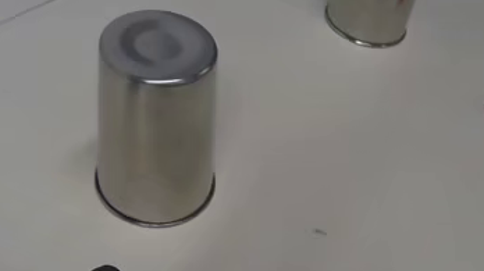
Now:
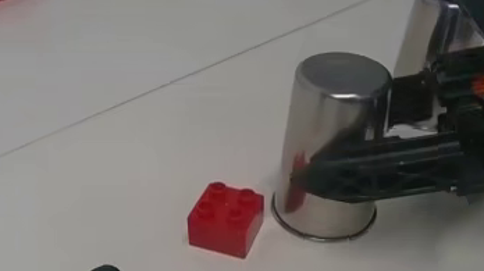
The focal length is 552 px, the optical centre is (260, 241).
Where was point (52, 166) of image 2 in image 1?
out of view
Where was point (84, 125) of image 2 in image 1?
[21, 20]
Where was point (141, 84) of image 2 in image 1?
out of view
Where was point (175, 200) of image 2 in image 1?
hidden
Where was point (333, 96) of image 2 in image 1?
moved
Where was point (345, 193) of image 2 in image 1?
moved
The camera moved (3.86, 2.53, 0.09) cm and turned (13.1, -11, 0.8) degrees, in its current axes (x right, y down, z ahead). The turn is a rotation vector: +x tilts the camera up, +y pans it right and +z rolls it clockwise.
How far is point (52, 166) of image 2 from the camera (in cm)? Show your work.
In image 1: out of view, so can't triangulate
Depth by eye ≈ 31.8 cm
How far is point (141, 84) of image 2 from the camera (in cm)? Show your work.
In image 1: out of view, so can't triangulate
Depth by eye ≈ 39.4 cm
